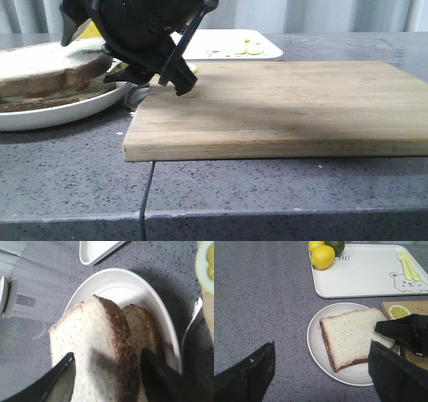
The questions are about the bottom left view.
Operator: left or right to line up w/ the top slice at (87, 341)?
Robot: left
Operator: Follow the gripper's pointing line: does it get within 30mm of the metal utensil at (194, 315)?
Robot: no
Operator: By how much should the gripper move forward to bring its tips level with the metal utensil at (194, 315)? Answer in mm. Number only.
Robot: 14
